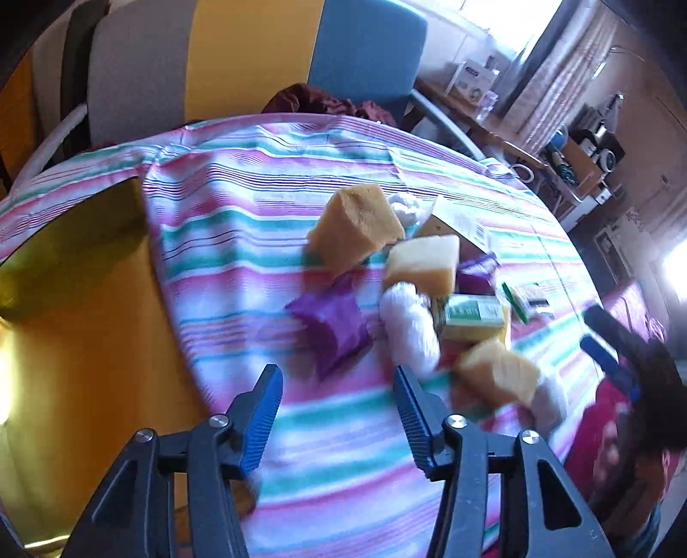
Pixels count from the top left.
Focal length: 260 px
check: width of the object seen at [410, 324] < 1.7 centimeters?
no
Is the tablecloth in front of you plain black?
No, it's striped.
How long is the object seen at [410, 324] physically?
7.9 centimeters
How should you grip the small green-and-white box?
Gently by opposite sides, without crushing it.
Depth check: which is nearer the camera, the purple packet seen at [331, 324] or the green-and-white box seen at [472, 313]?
the purple packet
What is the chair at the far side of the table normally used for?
It is normally used for sitting on.
